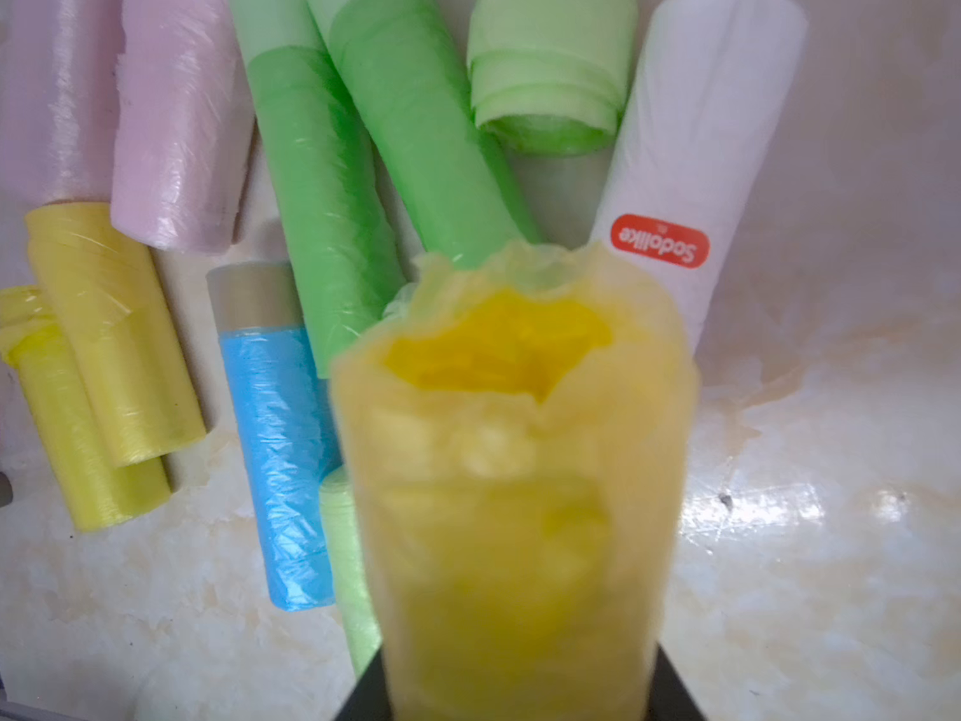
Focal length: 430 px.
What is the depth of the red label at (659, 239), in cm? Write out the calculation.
Physical size ~ 2.8 cm
Edge pixels: (612, 226), (708, 253)
Apparent size = sqrt((708 - 612)**2 + (253 - 226)**2) = 100 px
Depth = focal length * physical size / apparent size = 430 * 2.8 / 100 = 12.0 cm
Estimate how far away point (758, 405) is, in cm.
15.8
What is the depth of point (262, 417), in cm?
18.6
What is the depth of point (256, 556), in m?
0.264
